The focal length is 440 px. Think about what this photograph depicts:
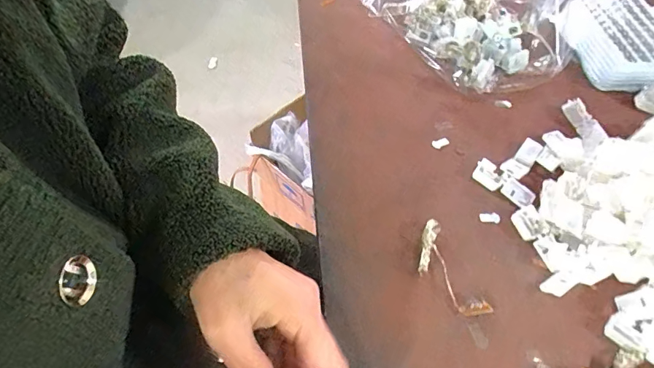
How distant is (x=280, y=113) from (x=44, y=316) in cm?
86.2

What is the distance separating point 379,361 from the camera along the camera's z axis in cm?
30.4

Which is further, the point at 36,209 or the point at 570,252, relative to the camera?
the point at 570,252

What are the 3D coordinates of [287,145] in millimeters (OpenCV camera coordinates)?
(-88, -86, 992)

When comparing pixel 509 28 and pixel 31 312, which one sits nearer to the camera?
pixel 31 312

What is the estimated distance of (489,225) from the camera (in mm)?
380

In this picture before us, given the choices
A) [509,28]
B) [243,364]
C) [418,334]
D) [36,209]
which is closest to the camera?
[36,209]

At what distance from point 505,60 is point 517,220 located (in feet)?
0.673

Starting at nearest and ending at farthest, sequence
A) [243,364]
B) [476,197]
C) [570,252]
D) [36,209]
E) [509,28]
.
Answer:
[36,209]
[243,364]
[570,252]
[476,197]
[509,28]

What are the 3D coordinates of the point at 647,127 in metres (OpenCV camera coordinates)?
(0.295, -0.052, 0.406)

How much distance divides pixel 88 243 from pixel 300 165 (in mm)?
764

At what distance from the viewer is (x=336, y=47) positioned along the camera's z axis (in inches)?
20.47

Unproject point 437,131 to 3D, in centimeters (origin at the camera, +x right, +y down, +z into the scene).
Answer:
(11.0, -5.2, 43.8)

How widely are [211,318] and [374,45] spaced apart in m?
0.390

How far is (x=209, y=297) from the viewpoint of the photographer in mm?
247

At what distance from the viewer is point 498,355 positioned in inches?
12.40

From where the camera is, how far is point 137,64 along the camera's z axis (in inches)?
13.71

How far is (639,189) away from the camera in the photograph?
1.175 ft

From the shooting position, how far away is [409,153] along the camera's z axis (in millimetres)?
420

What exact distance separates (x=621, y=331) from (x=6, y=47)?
1.413ft

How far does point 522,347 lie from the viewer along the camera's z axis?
12.58 inches

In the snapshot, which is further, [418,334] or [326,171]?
[326,171]

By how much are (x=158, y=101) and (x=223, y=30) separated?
5.408 ft
